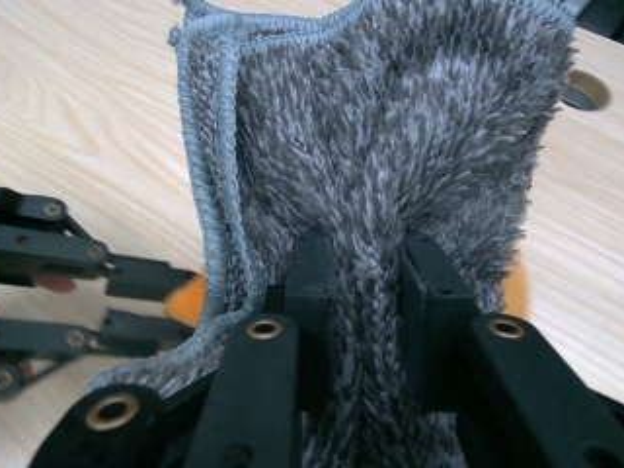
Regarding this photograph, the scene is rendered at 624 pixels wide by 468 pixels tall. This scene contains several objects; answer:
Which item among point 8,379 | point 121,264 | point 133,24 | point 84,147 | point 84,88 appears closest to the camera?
point 8,379

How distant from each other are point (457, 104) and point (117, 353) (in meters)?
0.142

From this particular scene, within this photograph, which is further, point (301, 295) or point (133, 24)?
point (133, 24)

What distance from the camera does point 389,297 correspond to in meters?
0.088

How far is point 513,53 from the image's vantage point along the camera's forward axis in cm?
9.9

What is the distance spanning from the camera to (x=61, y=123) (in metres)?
0.308

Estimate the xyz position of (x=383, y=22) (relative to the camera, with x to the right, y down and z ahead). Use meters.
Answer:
(0.016, -0.048, 0.096)

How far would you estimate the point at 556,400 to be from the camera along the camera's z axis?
0.172 ft

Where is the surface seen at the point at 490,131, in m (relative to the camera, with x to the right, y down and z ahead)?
(0.044, -0.025, 0.102)

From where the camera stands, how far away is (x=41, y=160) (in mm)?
291

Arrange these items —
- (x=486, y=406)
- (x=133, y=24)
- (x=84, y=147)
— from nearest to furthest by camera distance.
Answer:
(x=486, y=406)
(x=84, y=147)
(x=133, y=24)

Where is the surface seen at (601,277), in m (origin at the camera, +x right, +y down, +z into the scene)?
(0.177, 0.027, 0.252)

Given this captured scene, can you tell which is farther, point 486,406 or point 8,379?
point 8,379

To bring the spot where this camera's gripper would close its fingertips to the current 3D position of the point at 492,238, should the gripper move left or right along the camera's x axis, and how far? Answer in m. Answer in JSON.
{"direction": "right", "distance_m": 0.036}

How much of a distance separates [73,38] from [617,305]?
17.53 inches

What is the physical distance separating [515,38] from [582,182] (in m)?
0.238

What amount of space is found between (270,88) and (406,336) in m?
0.061

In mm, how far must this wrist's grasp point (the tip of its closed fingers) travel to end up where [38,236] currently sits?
119

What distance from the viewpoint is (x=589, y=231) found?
0.881 ft

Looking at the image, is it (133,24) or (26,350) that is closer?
(26,350)

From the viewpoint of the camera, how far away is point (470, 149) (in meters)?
0.101

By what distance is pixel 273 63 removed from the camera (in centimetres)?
9.4

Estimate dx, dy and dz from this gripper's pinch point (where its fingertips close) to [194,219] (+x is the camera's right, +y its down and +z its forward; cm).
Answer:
(-8.6, -1.6, 15.7)

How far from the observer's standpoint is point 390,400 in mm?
83

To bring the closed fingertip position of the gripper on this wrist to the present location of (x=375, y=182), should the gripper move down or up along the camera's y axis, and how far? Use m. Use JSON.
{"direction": "up", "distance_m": 0.018}

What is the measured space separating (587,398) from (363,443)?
0.147 ft

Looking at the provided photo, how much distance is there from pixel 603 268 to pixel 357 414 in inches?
9.58
